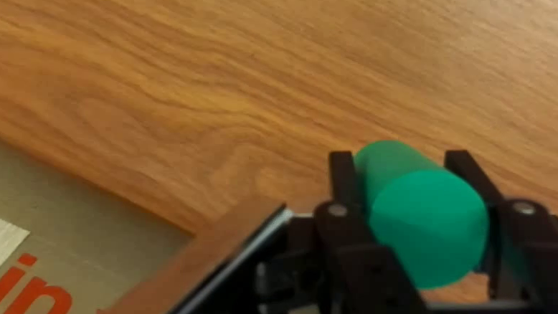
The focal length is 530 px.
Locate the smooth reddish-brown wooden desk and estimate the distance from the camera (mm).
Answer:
(181, 41), 240 mm

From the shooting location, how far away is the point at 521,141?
0.24 metres

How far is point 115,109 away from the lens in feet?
0.82

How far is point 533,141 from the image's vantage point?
0.24m

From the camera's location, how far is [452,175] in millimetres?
132

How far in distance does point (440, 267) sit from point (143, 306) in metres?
0.05

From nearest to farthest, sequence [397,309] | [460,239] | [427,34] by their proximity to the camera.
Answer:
[397,309] → [460,239] → [427,34]

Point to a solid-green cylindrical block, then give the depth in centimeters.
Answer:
(422,218), 12.3 centimeters

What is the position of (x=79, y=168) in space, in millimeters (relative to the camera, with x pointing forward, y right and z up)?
(257, -94, -5)

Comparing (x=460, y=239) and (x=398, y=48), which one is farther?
(x=398, y=48)

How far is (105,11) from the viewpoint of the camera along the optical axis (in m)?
0.24

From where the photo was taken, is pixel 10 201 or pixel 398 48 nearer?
pixel 398 48

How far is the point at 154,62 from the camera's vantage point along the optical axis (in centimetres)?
24.3

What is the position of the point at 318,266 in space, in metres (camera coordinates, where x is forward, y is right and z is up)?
(0.116, 0.009, -0.024)

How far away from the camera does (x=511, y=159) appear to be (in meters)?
0.24

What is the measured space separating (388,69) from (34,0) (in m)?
0.16

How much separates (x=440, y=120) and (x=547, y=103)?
0.161 feet

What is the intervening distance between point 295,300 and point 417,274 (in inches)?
1.29

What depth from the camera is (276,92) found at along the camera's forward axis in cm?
24.1
